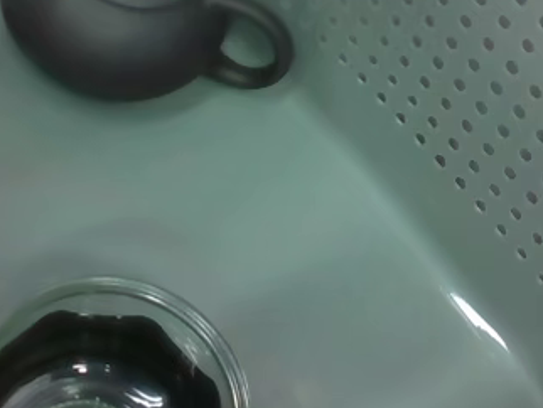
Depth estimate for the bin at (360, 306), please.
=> 0.351 m
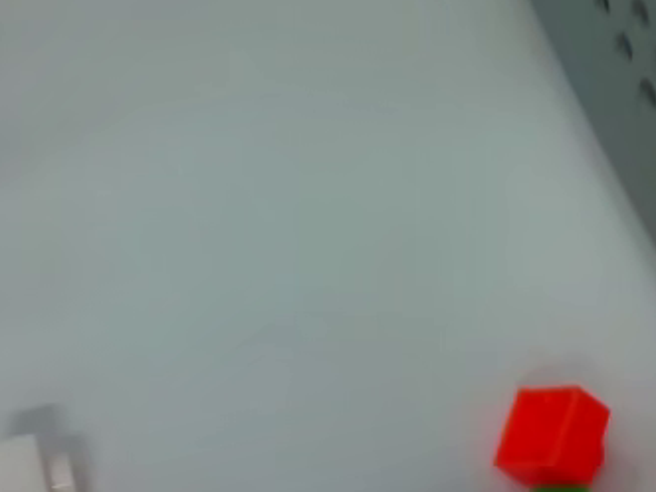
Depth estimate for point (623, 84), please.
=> 0.222 m
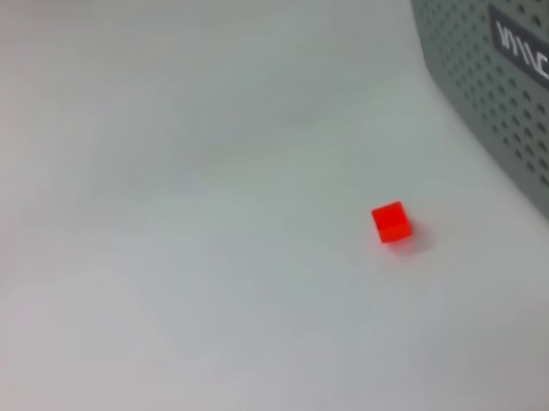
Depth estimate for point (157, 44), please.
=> 0.582 m
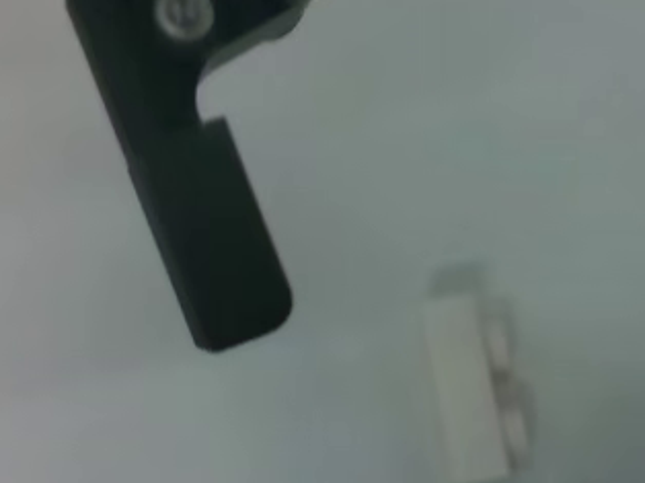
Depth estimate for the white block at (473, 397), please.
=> 0.205 m
